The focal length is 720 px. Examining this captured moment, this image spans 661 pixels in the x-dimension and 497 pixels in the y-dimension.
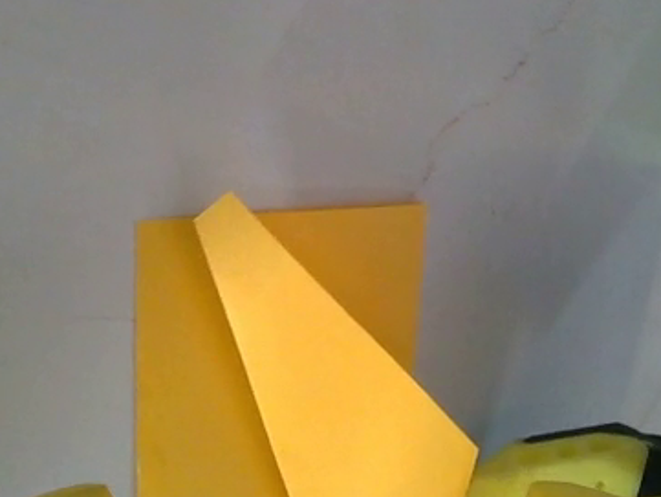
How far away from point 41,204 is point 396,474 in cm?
12.8

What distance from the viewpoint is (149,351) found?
0.150 m

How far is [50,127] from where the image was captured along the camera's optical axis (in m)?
0.127

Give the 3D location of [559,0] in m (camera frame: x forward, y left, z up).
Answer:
(0.261, -0.082, 0.089)

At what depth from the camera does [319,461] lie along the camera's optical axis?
19.0 centimetres

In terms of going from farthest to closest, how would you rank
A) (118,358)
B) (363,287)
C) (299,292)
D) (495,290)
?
(495,290)
(363,287)
(299,292)
(118,358)

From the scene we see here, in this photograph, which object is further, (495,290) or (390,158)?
(495,290)

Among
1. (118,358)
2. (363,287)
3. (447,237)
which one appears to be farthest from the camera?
(447,237)

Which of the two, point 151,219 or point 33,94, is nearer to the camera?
point 33,94

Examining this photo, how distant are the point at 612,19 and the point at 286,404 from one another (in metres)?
0.218

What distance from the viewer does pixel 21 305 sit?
128 mm

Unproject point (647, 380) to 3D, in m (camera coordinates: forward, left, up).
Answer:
(0.407, -0.177, -0.074)

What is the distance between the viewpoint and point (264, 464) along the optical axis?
0.595ft

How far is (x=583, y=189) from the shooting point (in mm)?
301

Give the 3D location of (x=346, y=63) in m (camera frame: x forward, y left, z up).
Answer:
(0.182, -0.004, 0.047)

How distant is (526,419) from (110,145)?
22.0 centimetres

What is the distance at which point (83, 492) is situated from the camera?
86mm

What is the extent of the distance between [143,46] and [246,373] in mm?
78

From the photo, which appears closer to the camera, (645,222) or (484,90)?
(484,90)

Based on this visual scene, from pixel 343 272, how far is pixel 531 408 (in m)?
0.143

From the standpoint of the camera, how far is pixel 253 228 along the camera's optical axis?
6.41 inches

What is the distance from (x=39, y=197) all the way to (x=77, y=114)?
0.017 m

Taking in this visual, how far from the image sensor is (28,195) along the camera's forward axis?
0.126m
